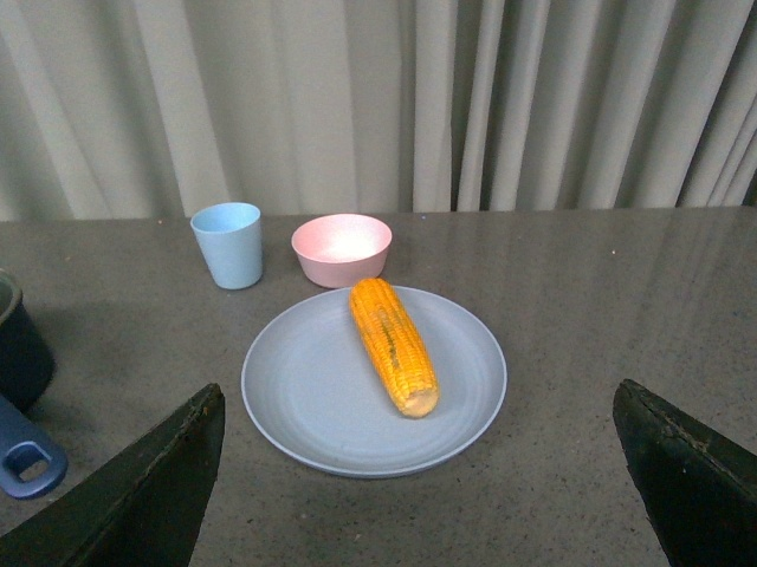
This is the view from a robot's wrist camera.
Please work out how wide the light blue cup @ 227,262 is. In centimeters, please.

~6.4 cm

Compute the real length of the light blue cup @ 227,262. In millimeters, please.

~100 mm

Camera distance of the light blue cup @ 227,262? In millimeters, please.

~519 mm

